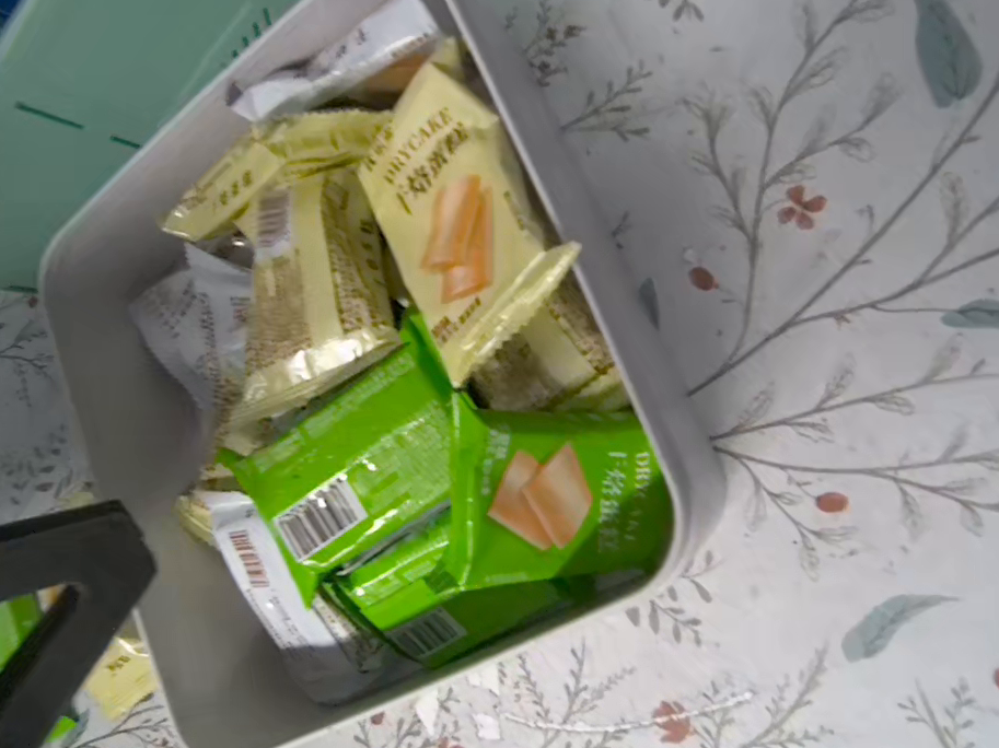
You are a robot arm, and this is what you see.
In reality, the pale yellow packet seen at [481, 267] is 1.7in wide.
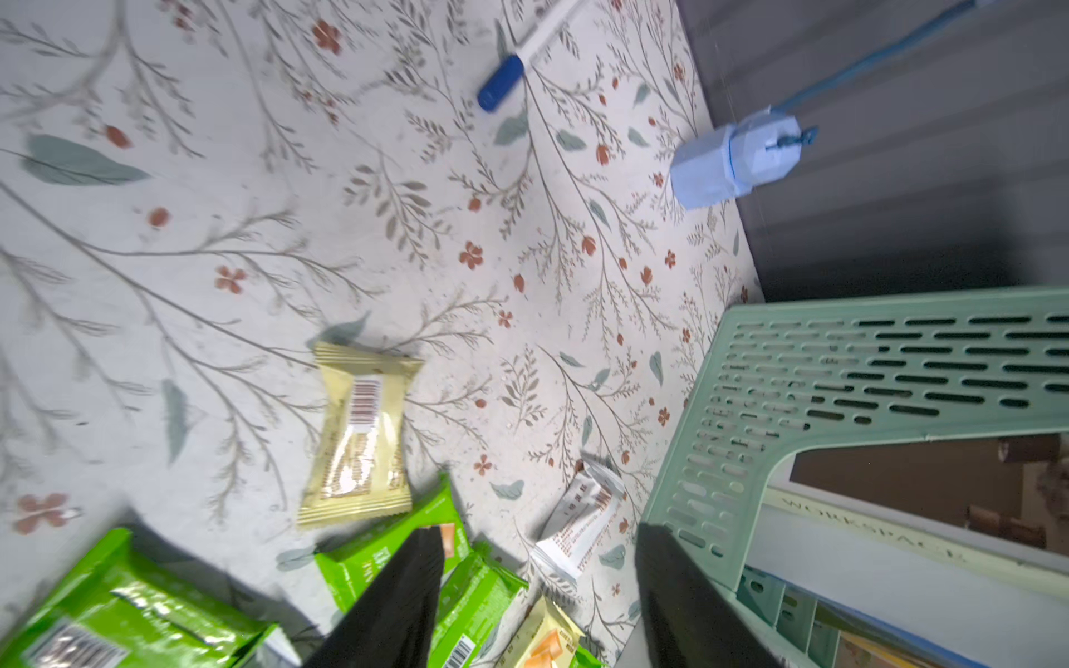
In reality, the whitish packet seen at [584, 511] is 1.5in wide.
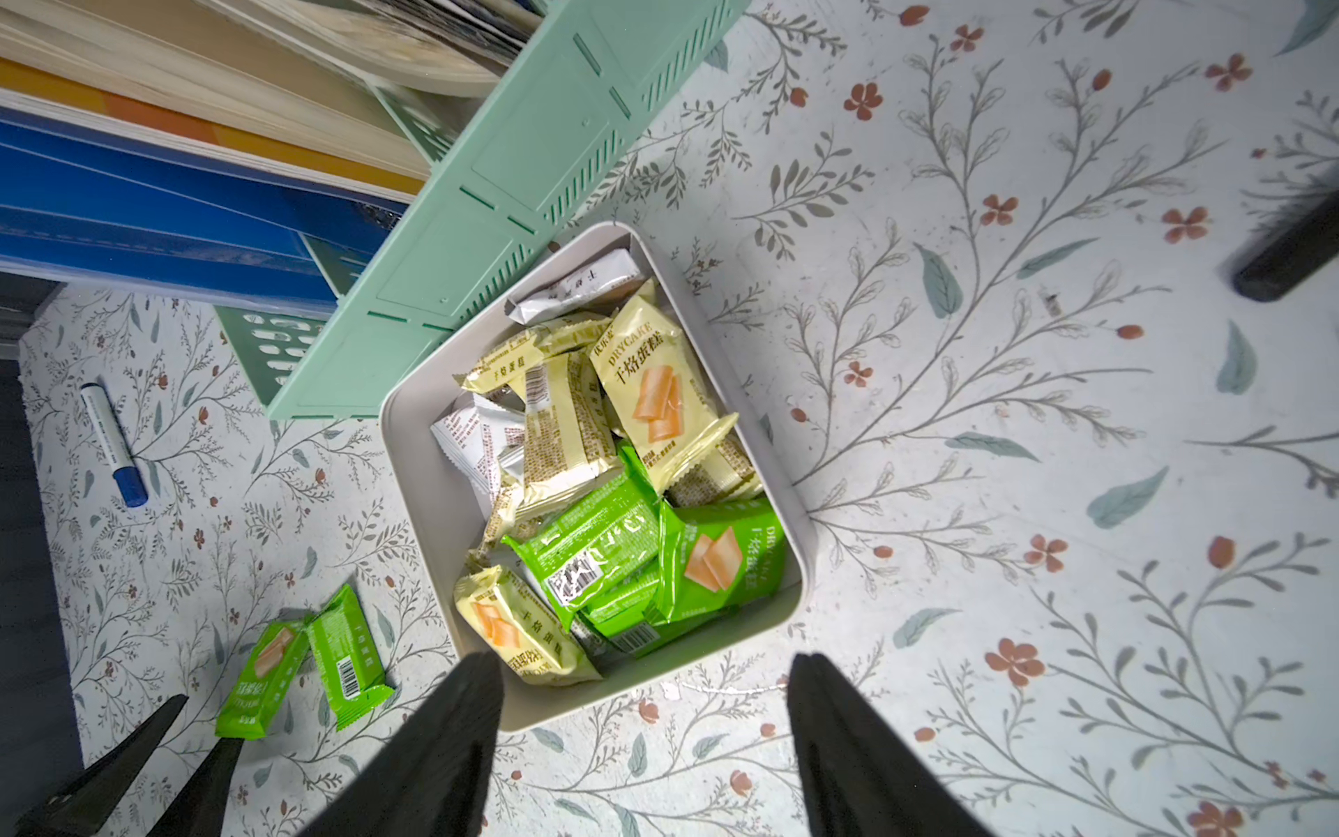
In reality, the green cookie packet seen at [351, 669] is 1.8in wide.
